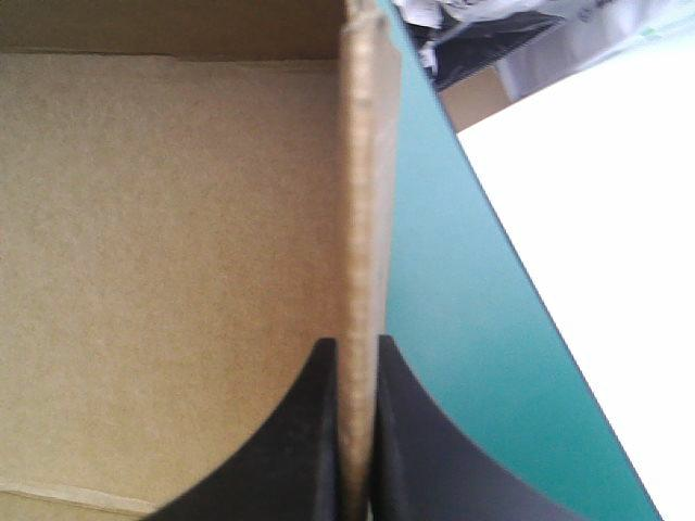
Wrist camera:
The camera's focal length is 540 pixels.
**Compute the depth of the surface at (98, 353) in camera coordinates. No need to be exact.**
19 centimeters.

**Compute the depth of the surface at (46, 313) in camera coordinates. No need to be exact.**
19 centimeters.

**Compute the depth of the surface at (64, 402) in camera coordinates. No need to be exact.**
20 centimeters.

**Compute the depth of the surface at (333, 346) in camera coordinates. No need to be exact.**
11 centimeters.

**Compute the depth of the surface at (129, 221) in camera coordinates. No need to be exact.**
18 centimeters.

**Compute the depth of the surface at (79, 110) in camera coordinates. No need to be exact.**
18 centimeters.

